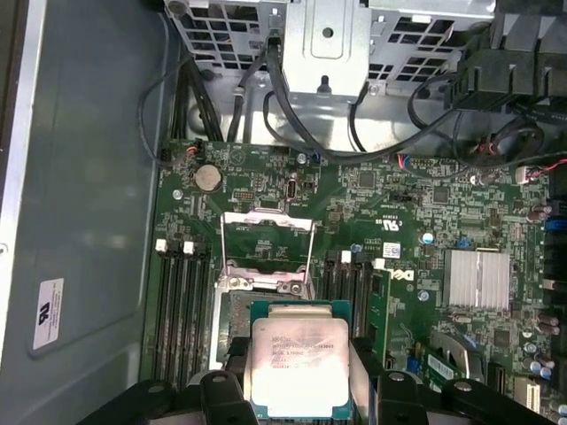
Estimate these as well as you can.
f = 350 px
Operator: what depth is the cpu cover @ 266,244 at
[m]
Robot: ~0.271m
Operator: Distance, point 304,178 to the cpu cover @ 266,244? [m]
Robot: ~0.059m
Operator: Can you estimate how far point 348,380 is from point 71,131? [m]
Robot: ~0.167m
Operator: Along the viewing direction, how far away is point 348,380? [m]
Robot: ~0.150m
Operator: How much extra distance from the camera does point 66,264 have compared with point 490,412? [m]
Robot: ~0.078m
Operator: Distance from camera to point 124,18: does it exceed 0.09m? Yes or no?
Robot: yes
